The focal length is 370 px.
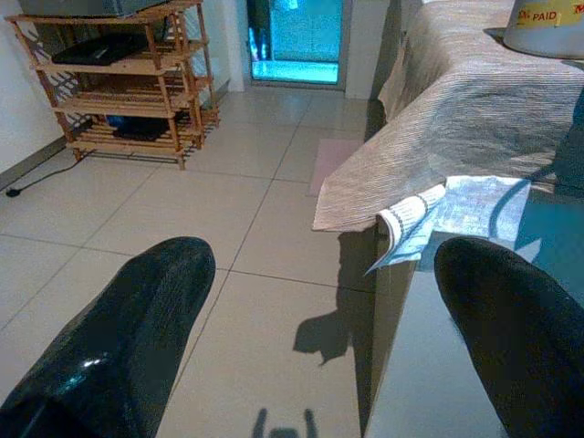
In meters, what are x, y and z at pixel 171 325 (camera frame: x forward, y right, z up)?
(0.075, -0.025, -0.021)

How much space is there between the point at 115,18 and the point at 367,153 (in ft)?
4.19

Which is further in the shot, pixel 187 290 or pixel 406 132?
pixel 406 132

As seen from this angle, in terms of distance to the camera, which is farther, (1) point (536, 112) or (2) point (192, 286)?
(1) point (536, 112)

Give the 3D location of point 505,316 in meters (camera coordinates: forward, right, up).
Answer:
(0.074, 0.042, -0.019)

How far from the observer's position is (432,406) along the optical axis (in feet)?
1.92

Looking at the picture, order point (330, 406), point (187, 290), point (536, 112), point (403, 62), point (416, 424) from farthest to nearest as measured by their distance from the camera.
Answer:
point (330, 406), point (416, 424), point (403, 62), point (536, 112), point (187, 290)

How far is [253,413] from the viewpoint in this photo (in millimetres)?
797

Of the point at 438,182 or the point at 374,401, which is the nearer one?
the point at 438,182

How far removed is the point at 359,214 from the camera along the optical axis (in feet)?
0.95

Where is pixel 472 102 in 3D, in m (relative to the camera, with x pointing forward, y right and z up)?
(0.274, 0.131, 0.088)

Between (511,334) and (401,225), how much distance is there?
21.2cm

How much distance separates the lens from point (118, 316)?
62 mm

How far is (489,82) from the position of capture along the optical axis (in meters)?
0.27

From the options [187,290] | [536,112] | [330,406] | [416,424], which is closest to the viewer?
[187,290]

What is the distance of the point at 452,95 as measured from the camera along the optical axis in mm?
270

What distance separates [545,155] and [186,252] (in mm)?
311

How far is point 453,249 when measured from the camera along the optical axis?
96 millimetres

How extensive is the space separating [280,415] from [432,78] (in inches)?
29.31

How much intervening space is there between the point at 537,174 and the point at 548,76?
81mm

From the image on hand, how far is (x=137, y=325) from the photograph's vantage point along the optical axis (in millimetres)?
62

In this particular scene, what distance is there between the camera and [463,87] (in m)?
0.27

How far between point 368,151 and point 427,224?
8.4 cm
